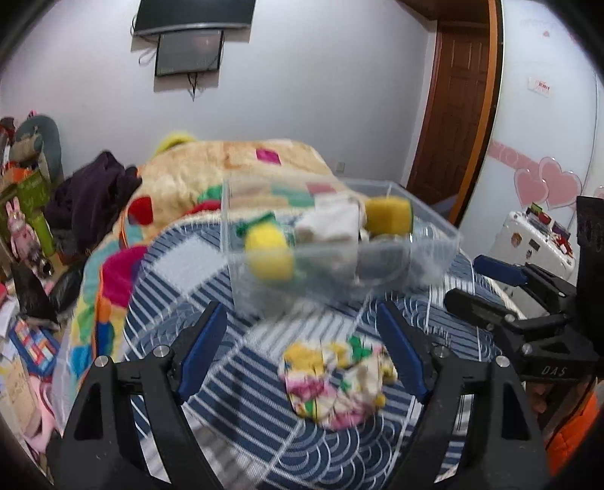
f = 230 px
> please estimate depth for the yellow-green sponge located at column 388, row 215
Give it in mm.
203
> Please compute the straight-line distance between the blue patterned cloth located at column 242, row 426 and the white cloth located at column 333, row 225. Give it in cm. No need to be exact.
17
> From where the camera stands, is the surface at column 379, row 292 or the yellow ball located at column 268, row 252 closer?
yellow ball located at column 268, row 252
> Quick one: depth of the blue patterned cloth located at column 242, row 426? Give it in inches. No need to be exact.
5
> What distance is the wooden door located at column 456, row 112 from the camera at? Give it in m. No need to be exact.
1.47
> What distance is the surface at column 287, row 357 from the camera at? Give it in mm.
159
